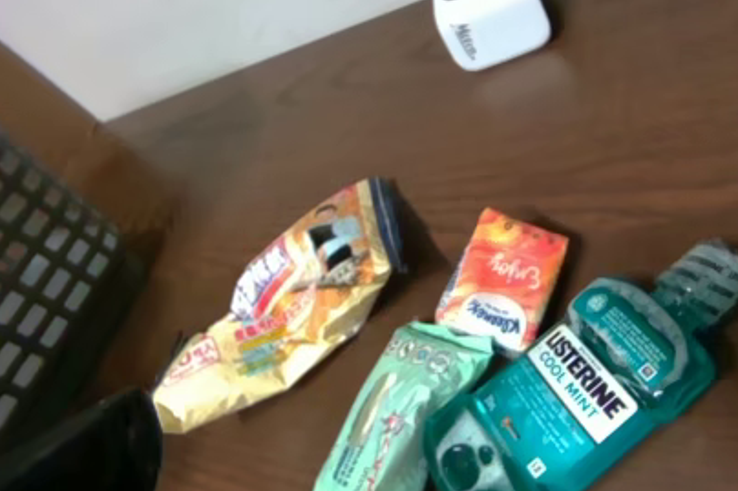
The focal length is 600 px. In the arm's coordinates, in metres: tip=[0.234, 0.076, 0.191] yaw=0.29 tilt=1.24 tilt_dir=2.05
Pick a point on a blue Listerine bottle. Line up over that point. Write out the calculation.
Blue Listerine bottle: at (530, 437)
Going straight down, the gripper lands: below the image
Error right in the image ≈ -0.048 m
Error up in the image ≈ 0.067 m
Image right, in the arm's axes = (cos(yaw), sin(yaw)) = (cos(0.29), sin(0.29)) = (0.958, 0.286)
Image up, in the arm's axes = (-sin(yaw), cos(yaw)) = (-0.286, 0.958)
Move = error right × image right + error up × image up = -0.048 × (0.958, 0.286) + 0.067 × (-0.286, 0.958) = (-0.065, 0.050) m
Target = tip + move = (0.234, 0.076) + (-0.065, 0.050) = (0.169, 0.126) m
Distance to move = √((-0.065)² + 0.050²) = 0.082 m
Lined up to begin with (within 0.02 m)? 0.082 ≥ 0.02, so no
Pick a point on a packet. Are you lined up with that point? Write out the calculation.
Packet: at (433, 364)
Going straight down, the gripper lands: below the image
Error right in the image ≈ -0.094 m
Error up in the image ≈ 0.114 m
Image right, in the arm's axes = (cos(yaw), sin(yaw)) = (cos(0.29), sin(0.29)) = (0.958, 0.286)
Image up, in the arm's axes = (-sin(yaw), cos(yaw)) = (-0.286, 0.958)
Move = error right × image right + error up × image up = -0.094 × (0.958, 0.286) + 0.114 × (-0.286, 0.958) = (-0.123, 0.082) m
Target = tip + move = (0.234, 0.076) + (-0.123, 0.082) = (0.111, 0.158) m
Distance to move = √((-0.123)² + 0.082²) = 0.148 m
Lined up (within 0.02 m)? 0.148 ≥ 0.02, so no
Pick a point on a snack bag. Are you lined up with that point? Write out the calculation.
Snack bag: at (311, 283)
Going straight down, the gripper lands: below the image
Error right in the image ≈ -0.183 m
Error up in the image ≈ 0.191 m
Image right, in the arm's axes = (cos(yaw), sin(yaw)) = (cos(0.29), sin(0.29)) = (0.958, 0.286)
Image up, in the arm's axes = (-sin(yaw), cos(yaw)) = (-0.286, 0.958)
Move = error right × image right + error up × image up = -0.183 × (0.958, 0.286) + 0.191 × (-0.286, 0.958) = (-0.230, 0.131) m
Target = tip + move = (0.234, 0.076) + (-0.230, 0.131) = (0.004, 0.207) m
Distance to move = √((-0.230)² + 0.131²) = 0.265 m
Lined up (within 0.02 m)? 0.265 ≥ 0.02, so no
